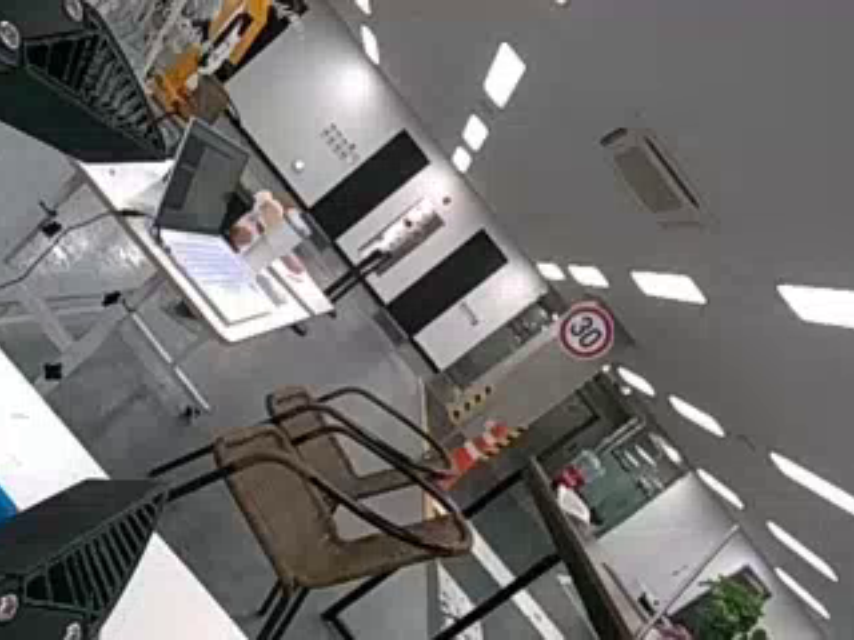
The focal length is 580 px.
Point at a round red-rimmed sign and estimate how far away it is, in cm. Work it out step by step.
Location: (585, 332)
Endpoints: (585, 302), (585, 358)
Span in pixels = 358 − 302 = 56 px
True span ≈ 46.6 cm
Distance from the camera = focal length × true span ÷ span in pixels = 580 × 46.6 ÷ 56 = 482.6 cm
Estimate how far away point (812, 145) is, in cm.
259.4
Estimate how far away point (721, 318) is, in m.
4.726
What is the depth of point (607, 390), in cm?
989.7
